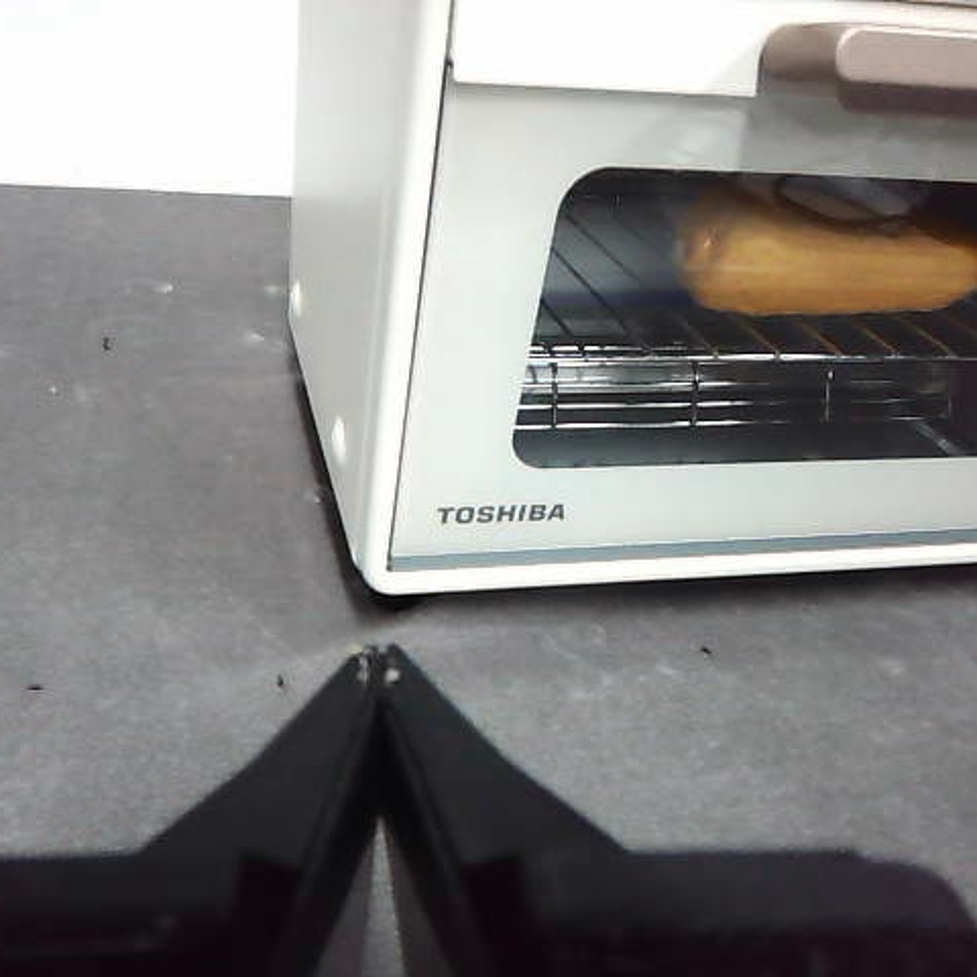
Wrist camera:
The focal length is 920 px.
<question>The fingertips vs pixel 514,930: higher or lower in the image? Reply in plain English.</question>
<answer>In the image, the fingertips appear higher than pixel 514,930.</answer>
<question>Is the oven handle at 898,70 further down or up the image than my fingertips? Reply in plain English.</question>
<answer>In the image, the oven handle at 898,70 appears further up.</answer>
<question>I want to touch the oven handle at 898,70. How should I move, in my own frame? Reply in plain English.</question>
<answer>Should be 108 millimeters right, 85 millimeters up and 108 millimeters forward.</answer>
